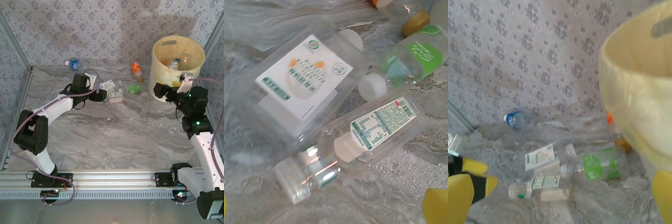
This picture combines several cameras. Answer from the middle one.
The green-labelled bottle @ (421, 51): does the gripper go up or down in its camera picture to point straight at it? up
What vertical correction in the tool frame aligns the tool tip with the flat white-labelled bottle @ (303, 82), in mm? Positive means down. -22
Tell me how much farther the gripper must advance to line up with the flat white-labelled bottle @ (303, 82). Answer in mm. 129
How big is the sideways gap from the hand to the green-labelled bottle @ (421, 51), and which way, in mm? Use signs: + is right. +120
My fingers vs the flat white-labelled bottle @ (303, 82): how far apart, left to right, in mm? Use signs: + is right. -20
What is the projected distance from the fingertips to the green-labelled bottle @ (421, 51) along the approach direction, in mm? 192
